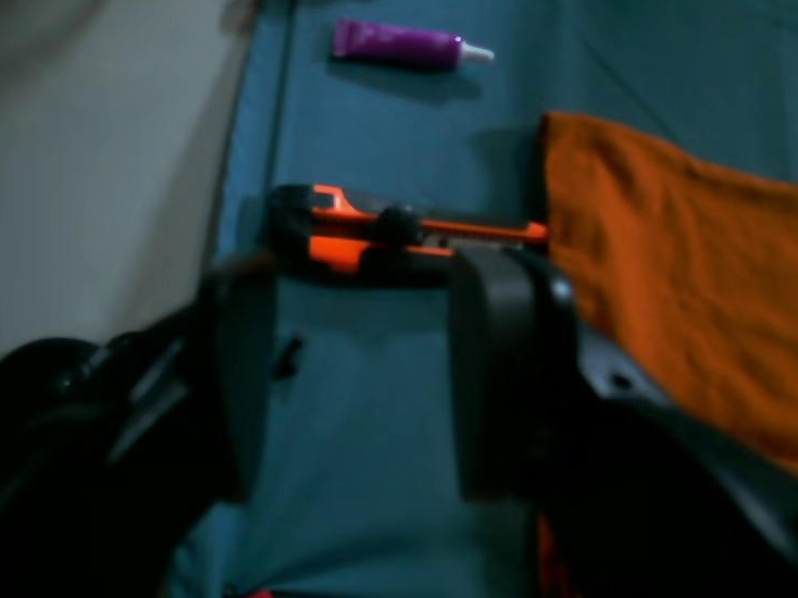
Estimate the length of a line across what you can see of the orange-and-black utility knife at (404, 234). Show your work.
Real size ≈ 3.7 cm
Opposite edges: (395, 284), (410, 204)
Size in pixels = sqrt((410 - 395)^2 + (284 - 204)^2) = 81 px
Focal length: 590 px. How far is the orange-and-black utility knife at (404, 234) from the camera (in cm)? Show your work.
Depth = focal length * real size / size in pixels = 590 * 3.7 / 81 = 27.0 cm
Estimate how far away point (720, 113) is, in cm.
33.7
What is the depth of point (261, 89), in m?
0.31
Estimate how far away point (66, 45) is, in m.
0.31
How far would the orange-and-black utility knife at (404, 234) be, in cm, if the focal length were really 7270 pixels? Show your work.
Depth = focal length * real size / size in pixels = 7270 * 3.7 / 81 = 332.1 cm
